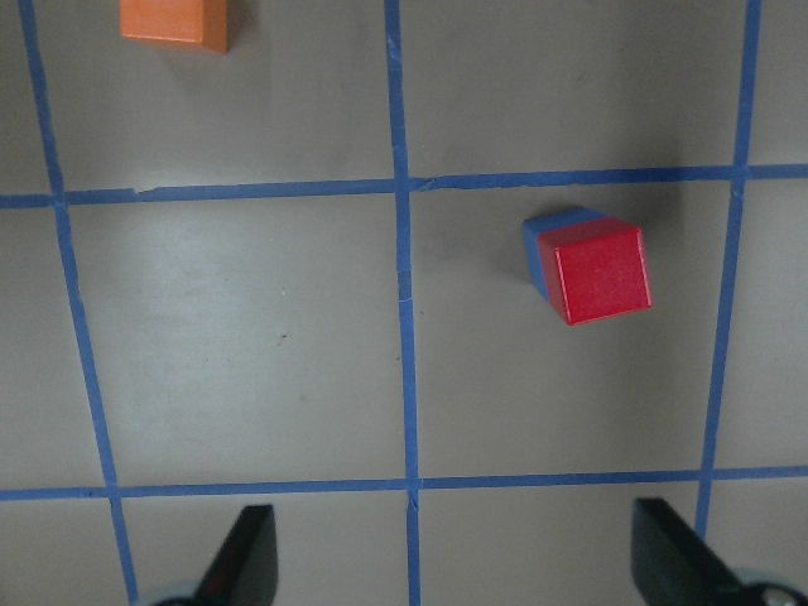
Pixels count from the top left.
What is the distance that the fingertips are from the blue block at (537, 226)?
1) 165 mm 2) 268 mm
2
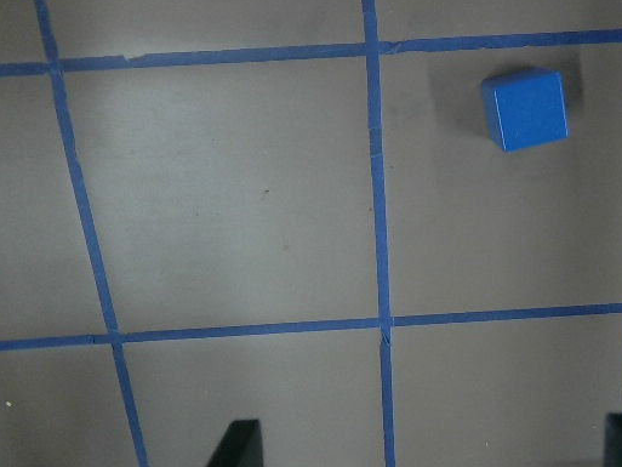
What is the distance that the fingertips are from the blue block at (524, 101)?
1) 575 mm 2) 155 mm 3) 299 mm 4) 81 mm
3
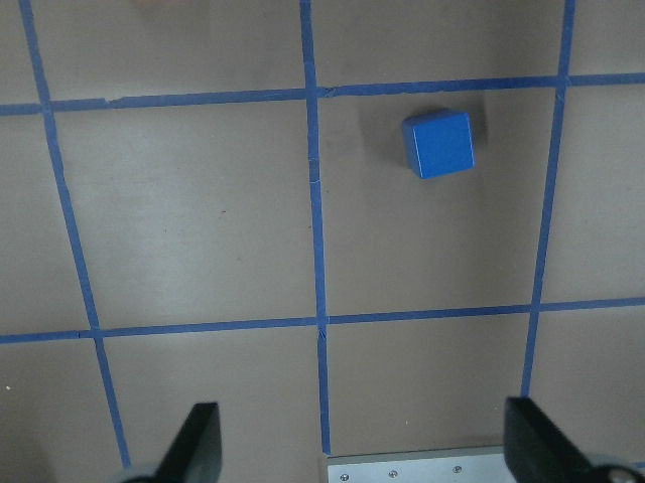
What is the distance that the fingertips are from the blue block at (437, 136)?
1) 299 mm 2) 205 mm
1
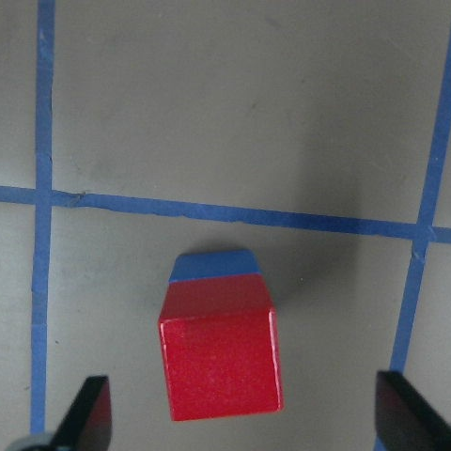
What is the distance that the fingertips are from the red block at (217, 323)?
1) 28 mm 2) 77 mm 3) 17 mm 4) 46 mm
1
